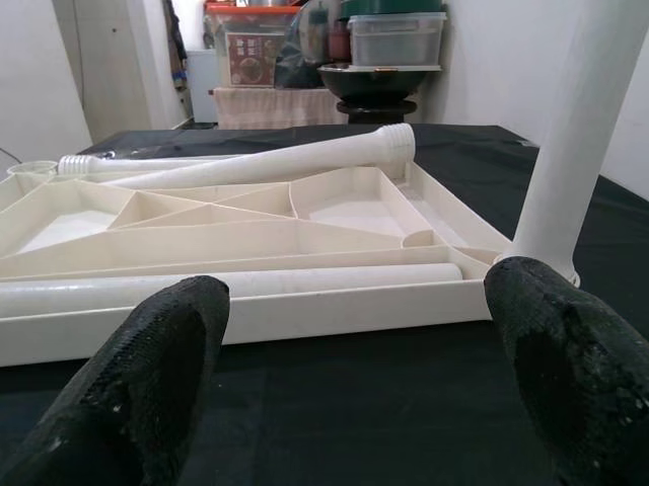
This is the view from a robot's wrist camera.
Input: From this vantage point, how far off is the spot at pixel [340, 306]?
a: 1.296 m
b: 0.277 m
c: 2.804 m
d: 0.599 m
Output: b
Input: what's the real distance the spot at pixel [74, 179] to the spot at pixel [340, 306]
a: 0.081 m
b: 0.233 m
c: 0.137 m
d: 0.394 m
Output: d
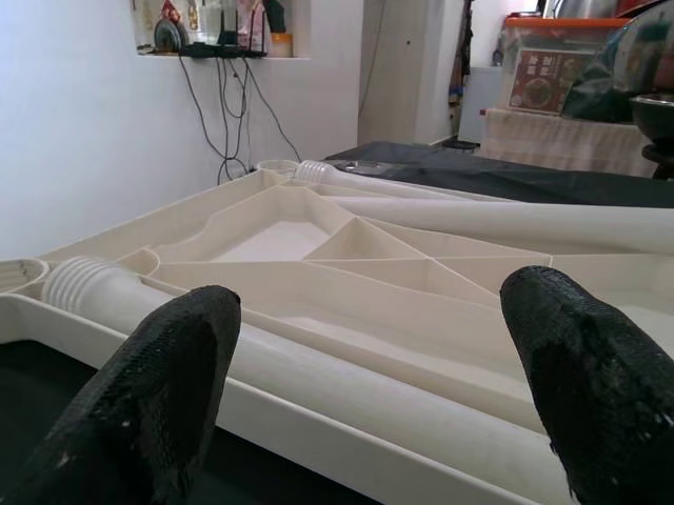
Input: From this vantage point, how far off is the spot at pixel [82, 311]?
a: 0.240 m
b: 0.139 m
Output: a
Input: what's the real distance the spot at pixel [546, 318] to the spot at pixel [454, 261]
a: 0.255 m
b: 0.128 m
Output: a
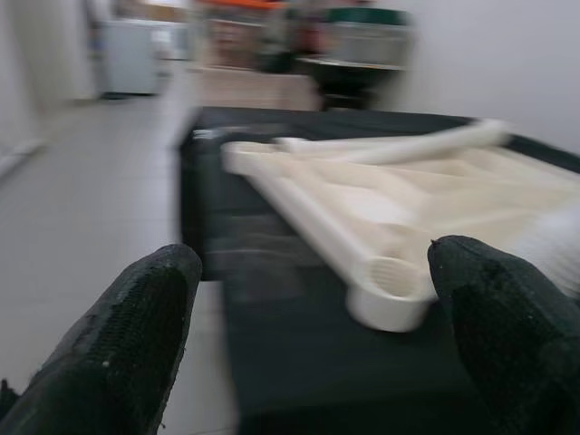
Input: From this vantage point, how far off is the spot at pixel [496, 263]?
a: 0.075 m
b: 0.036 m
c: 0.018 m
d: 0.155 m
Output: a
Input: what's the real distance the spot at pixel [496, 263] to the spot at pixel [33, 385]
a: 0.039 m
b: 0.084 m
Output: b
